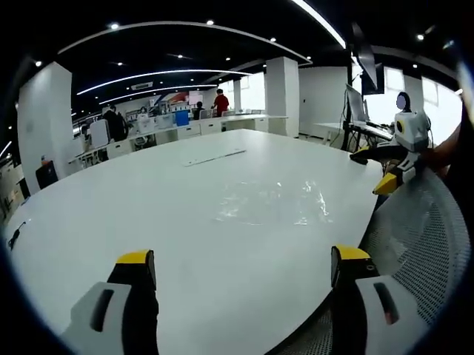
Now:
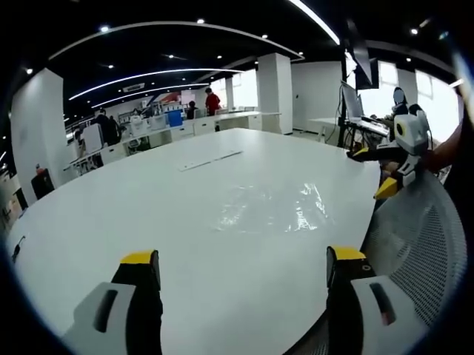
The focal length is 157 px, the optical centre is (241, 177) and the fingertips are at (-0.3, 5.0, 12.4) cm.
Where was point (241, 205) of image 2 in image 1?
[242, 198]
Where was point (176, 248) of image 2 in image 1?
[175, 242]
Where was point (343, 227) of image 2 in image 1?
[343, 225]
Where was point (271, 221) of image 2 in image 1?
[272, 216]
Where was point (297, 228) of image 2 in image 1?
[296, 223]
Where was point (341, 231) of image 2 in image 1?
[341, 228]
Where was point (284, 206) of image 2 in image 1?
[284, 202]
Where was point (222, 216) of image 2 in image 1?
[223, 208]
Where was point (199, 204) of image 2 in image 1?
[201, 197]
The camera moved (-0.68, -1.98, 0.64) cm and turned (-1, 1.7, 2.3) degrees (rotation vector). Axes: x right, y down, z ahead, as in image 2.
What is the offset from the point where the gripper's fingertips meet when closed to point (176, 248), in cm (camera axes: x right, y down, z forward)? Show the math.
In image 1: (175, 242)
Lens distortion: too large to triangulate
Depth by eye ≈ 24.9 cm
Right of the camera ≈ -11.8 cm
Down from the camera ≈ 12.8 cm
Offset = (right, down, depth) - fingertips = (-11.8, 12.8, 24.9) - (-0.3, 5.0, 12.4) = (-11.5, 7.8, 12.5) cm
Would closing now pinch that exact spot? no
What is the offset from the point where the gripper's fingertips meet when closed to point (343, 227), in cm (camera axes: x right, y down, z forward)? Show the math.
In image 1: (343, 225)
Lens distortion: too large to triangulate
Depth by eye ≈ 25.9 cm
Right of the camera ≈ 20.9 cm
Down from the camera ≈ 10.1 cm
Offset = (right, down, depth) - fingertips = (20.9, 10.1, 25.9) - (-0.3, 5.0, 12.4) = (21.2, 5.1, 13.5) cm
Would closing now pinch that exact spot? no
